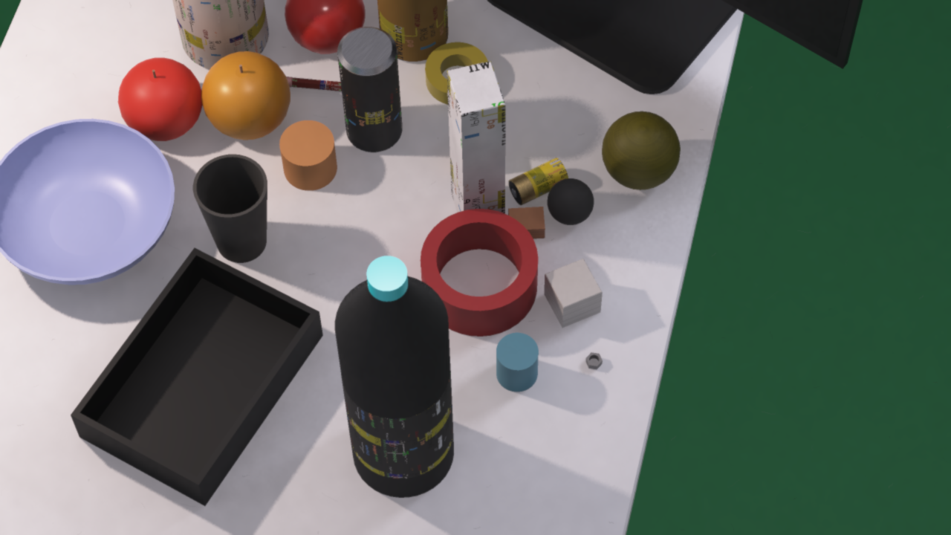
Please determine how far apart the surface at column 671, row 18 and the block near column 530, row 220 are. (Unit: meters) No need to be exact.
0.3 meters
In this picture, how far from the camera is the surface at column 232, row 528? (Unit: meters) No need to be exact.
1.8 meters
For this image, determine the depth of the block near column 530, row 220. (Unit: meters) No need to be exact.
1.9 meters
What depth does the camera see the surface at column 116, row 102 at? (Unit: meters) No need to be exact.
2.0 meters
Please give distance of the box near column 476, row 138 from the surface at column 585, row 427. (Unit: meters) No need to be exact.
0.3 meters
How far from the surface at column 116, row 102 is the surface at column 470, row 334? (Unit: meters) No need to be exact.
0.4 meters
